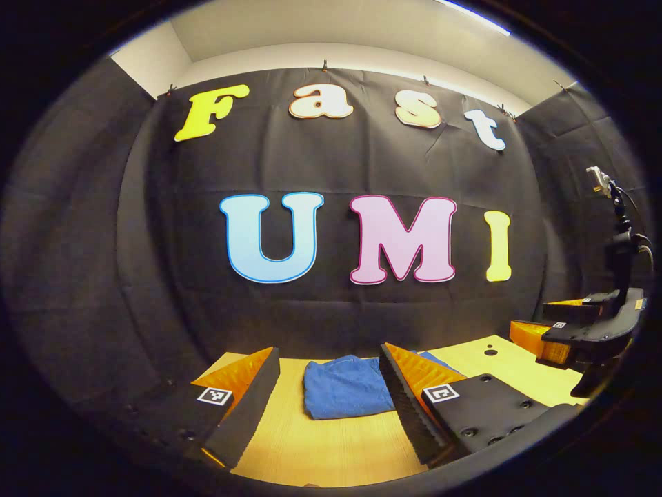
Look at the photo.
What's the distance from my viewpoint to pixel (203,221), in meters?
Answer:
about 0.629 m
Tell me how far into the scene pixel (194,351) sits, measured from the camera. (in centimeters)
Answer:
about 67.1 cm
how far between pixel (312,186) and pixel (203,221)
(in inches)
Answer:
about 14.8 in
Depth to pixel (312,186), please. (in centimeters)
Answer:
about 66.6 cm
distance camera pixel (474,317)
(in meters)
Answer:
about 0.724 m
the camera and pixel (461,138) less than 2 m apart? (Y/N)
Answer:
Y
